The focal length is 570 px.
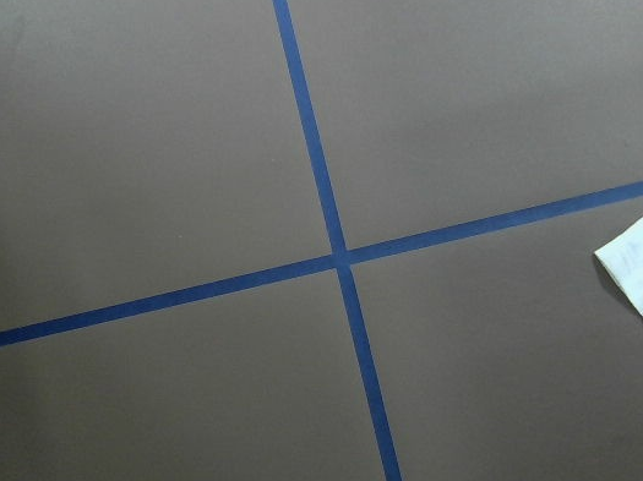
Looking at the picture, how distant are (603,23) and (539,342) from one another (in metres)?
0.225

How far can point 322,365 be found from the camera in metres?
0.385

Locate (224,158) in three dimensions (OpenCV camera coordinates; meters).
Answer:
(-0.069, -0.058, 0.402)

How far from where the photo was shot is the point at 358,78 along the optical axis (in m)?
0.402

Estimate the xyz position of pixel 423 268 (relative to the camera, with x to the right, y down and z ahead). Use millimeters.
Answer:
(69, 19, 387)

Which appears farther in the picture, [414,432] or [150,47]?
[150,47]

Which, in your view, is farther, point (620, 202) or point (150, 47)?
point (150, 47)

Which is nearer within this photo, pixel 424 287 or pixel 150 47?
pixel 424 287

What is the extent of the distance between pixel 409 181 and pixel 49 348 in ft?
0.905

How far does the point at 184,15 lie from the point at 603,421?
15.80 inches

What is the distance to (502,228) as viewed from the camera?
38.8cm

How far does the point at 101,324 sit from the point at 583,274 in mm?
329

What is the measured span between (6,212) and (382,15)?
30.5cm

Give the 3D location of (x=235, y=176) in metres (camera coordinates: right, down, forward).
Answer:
(-0.060, -0.045, 0.400)

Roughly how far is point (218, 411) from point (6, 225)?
0.202 m

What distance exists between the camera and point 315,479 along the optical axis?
1.241 feet

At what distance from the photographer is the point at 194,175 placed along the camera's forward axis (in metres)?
0.402

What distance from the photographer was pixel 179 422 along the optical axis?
38.6 centimetres

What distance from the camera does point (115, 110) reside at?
409 millimetres

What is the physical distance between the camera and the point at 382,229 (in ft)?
1.284

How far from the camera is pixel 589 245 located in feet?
1.257
